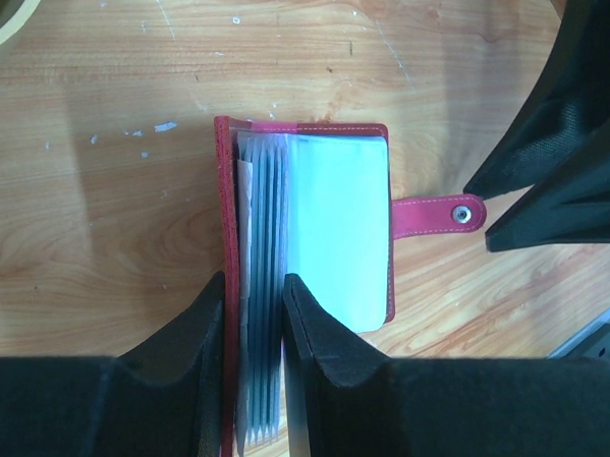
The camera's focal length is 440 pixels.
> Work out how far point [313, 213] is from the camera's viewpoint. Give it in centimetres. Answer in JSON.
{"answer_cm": 19.6}
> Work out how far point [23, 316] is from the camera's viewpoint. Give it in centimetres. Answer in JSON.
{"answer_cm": 13.2}
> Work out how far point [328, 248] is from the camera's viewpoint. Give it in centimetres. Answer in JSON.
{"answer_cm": 20.2}
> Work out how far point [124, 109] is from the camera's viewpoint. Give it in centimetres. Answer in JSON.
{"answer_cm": 14.9}
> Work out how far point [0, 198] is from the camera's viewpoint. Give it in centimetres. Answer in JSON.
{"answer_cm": 12.6}
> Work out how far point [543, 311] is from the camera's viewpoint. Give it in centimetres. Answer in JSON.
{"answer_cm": 37.2}
